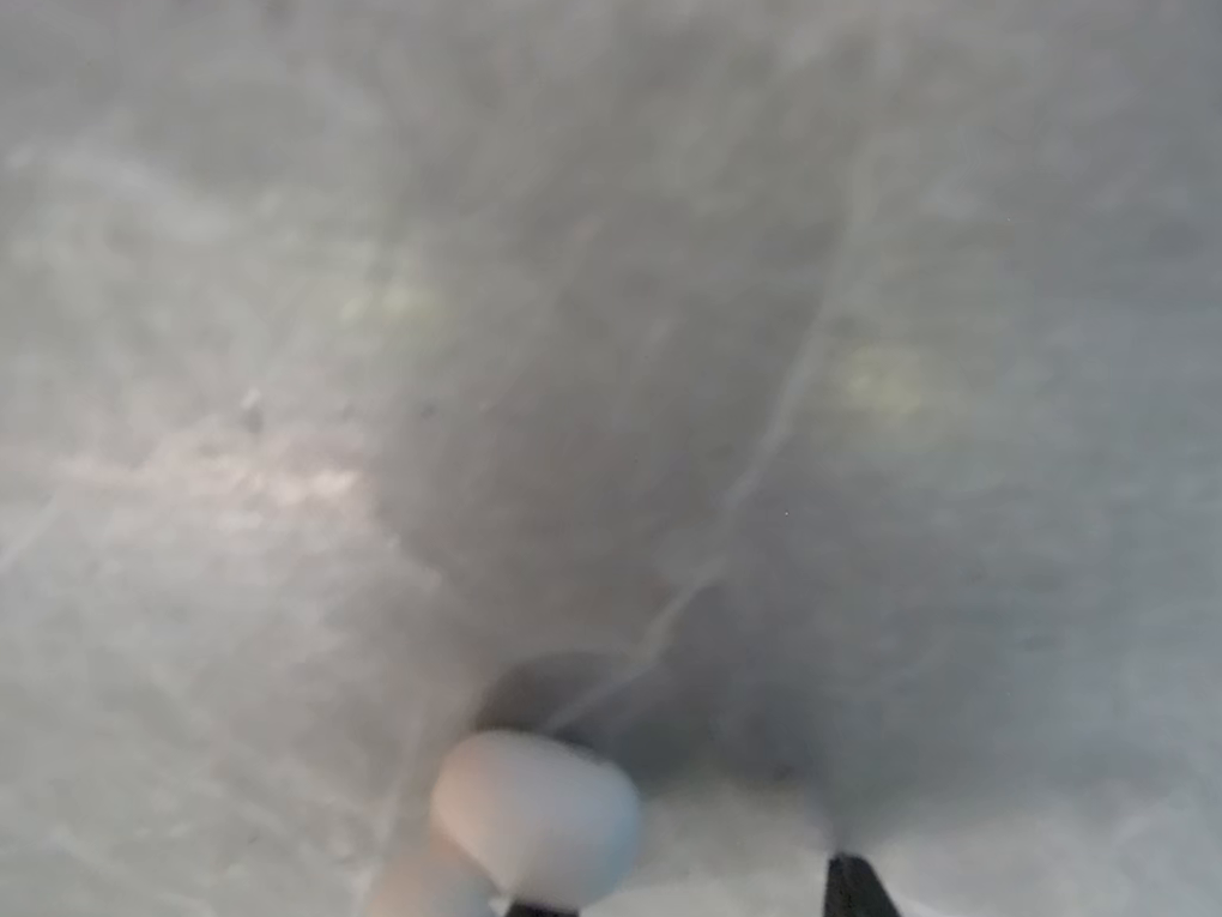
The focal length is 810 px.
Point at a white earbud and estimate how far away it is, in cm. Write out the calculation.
Pixel: (536, 819)
Endpoints: (426, 823), (582, 909)
Apparent size = √((582 - 426)² + (909 - 823)²) = 178 px
Physical size ≈ 2.0 cm
Distance = focal length · physical size / apparent size = 810 · 2.0 / 178 = 9.1 cm
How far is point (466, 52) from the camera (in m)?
0.062
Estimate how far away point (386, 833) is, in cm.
9.4
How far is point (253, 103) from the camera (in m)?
0.062
